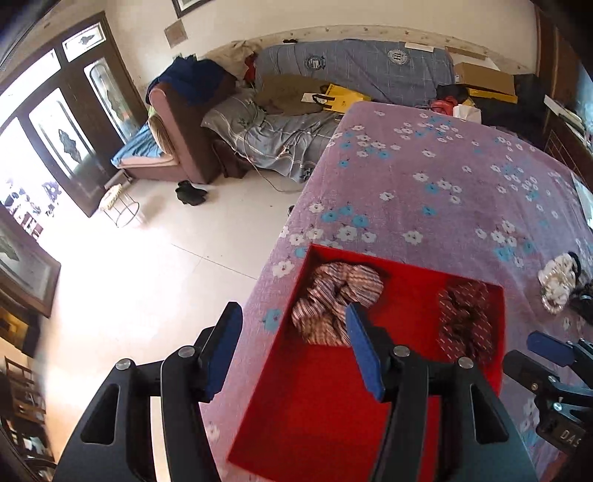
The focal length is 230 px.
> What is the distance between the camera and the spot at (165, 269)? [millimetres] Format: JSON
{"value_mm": 1332}
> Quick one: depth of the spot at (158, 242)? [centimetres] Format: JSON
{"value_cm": 148.6}
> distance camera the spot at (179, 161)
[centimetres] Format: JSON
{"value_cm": 153.6}
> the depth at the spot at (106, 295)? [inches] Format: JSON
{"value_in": 51.6}
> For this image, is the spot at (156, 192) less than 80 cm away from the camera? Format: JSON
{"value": false}
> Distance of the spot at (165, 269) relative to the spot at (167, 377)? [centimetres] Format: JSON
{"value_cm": 151.6}
